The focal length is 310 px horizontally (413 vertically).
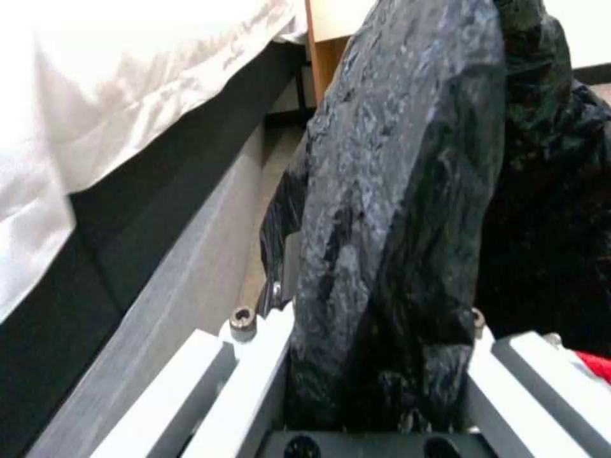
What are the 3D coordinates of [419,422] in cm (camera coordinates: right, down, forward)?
(2.7, 3.5, 7.4)

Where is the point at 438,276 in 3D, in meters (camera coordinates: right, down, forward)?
(0.029, 0.008, 0.067)

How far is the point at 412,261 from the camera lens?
0.213 feet

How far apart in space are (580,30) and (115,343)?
129.8cm

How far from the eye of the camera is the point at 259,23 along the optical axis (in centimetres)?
57.3

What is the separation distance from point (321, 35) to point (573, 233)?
733 mm

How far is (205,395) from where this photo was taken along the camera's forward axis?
7.4cm

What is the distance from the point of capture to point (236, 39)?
1.658ft

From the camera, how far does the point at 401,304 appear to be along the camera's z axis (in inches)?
2.65

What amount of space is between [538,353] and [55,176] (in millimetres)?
266

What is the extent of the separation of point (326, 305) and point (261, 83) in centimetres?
70.9

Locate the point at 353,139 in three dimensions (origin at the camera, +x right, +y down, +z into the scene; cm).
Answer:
(1.2, -1.6, 7.4)

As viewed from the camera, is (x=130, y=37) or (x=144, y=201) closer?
(x=130, y=37)

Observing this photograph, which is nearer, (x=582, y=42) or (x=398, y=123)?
(x=398, y=123)

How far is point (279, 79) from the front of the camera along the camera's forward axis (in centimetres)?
86.2

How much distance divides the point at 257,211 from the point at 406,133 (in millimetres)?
761

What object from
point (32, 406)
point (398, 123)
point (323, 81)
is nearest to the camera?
point (398, 123)

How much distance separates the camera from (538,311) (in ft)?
0.670

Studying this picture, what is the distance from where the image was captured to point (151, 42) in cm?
29.2

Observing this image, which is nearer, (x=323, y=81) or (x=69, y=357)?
(x=69, y=357)

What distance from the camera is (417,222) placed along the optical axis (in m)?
0.062

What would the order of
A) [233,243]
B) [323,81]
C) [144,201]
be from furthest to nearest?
1. [323,81]
2. [233,243]
3. [144,201]

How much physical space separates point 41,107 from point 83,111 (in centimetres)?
3.7
